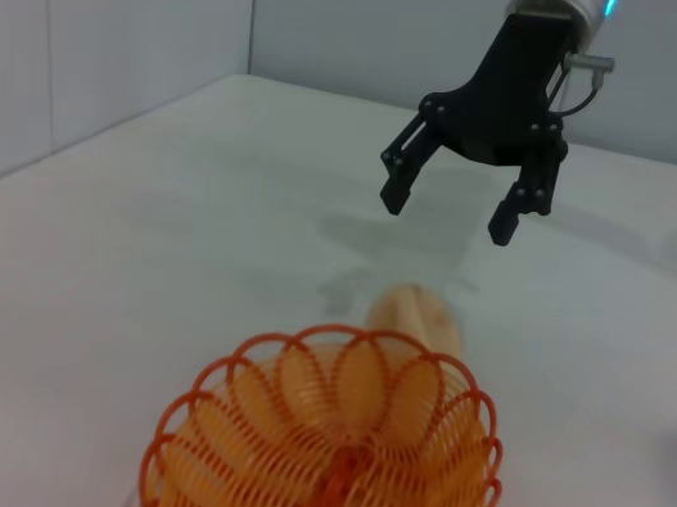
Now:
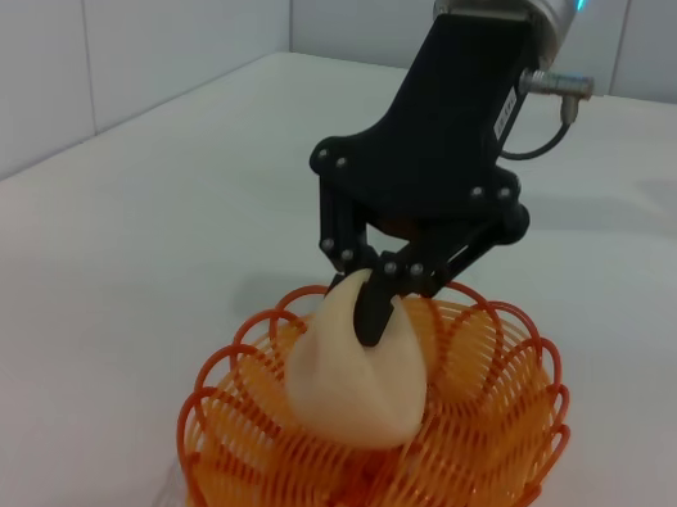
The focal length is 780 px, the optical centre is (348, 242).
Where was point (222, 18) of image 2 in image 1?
[184, 41]
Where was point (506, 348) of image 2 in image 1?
[447, 398]
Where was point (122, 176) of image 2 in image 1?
[79, 200]
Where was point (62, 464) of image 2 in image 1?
[19, 501]
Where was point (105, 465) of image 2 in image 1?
[62, 503]
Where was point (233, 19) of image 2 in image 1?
[194, 42]
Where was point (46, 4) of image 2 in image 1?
[12, 26]
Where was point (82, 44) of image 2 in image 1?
[45, 65]
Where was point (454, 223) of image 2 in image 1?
moved
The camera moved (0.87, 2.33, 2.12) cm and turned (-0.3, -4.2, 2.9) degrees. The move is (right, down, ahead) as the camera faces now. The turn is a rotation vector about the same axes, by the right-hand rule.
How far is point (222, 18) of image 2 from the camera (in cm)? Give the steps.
In image 1: (184, 41)
Lens distortion: small
Corrected for the turn = (184, 41) rotated by (0.3, 4.2, -2.9) degrees = (233, 46)
Parallax in y = 46 - 18 = 28 px
Pixels from centre = 46 - 242 = -196 px
Depth = (focal length * move down - pixels from centre * move ahead) / parallax = (780 * 2.33 - (-196) * 2.12) / 28 = (1817.4 - (-415.52)) / 28 = 2232.92 / 28 = 79.7 cm
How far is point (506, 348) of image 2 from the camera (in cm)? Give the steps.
In image 1: (447, 398)
Lens distortion: small
Corrected for the turn = (447, 398) rotated by (0.3, 4.2, -2.9) degrees = (513, 389)
Parallax in y = 389 - 348 = 41 px
Pixels from centre = 389 - 242 = 147 px
Depth = (focal length * move down - pixels from centre * move ahead) / parallax = (780 * 2.33 - 147 * 2.12) / 41 = (1817.4 - 311.64) / 41 = 1505.76 / 41 = 36.7 cm
